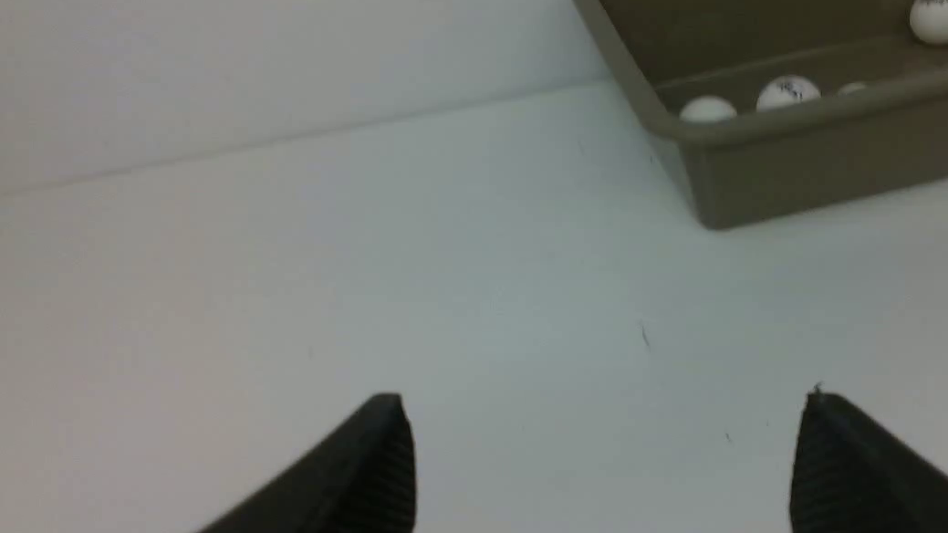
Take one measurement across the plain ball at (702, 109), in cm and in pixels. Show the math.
True size: about 3.1 cm
Edge pixels: (682, 109), (734, 109)
Size in the image = 734 - 682 = 52 px
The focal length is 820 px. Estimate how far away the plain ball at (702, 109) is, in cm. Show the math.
Distance = focal length * true size / size in the image = 820 * 3.1 / 52 = 48.9 cm
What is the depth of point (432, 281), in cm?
46.3
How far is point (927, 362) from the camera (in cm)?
38.1
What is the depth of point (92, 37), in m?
0.514
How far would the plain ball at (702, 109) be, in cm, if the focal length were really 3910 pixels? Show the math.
Distance = focal length * true size / size in the image = 3910 * 3.1 / 52 = 233.1 cm
